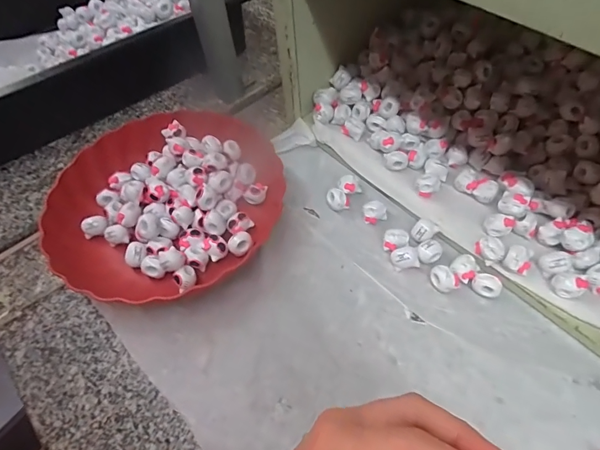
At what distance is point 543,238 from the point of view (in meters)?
0.374

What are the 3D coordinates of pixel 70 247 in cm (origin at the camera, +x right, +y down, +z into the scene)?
(-23.4, 2.3, 39.8)

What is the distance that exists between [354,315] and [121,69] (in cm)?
43.9

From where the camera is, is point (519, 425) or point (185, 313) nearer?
point (519, 425)

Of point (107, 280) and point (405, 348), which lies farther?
point (107, 280)

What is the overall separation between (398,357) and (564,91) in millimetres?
343

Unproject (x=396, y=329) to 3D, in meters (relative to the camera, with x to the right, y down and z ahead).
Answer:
(0.090, 0.096, 0.362)

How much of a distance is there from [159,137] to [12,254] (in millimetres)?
211

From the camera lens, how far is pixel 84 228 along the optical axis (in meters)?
0.426

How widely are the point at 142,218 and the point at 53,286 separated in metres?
0.120

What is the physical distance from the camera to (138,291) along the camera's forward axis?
39.7cm

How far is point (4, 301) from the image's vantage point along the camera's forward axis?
40.8cm

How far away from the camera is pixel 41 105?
49.3 cm

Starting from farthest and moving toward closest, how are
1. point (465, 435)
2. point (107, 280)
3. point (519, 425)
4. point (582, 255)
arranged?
point (107, 280)
point (582, 255)
point (519, 425)
point (465, 435)

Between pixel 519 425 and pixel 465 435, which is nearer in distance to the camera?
pixel 465 435

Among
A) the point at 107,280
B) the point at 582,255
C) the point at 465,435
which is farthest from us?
the point at 107,280

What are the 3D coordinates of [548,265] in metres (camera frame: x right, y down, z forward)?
(0.226, 0.036, 0.356)

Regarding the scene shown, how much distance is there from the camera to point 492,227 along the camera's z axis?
1.253 ft

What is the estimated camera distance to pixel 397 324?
1.194ft

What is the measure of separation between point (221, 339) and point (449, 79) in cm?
37.8

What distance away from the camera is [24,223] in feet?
1.501

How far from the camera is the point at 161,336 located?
1.230 feet

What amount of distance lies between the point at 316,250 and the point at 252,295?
0.268 feet
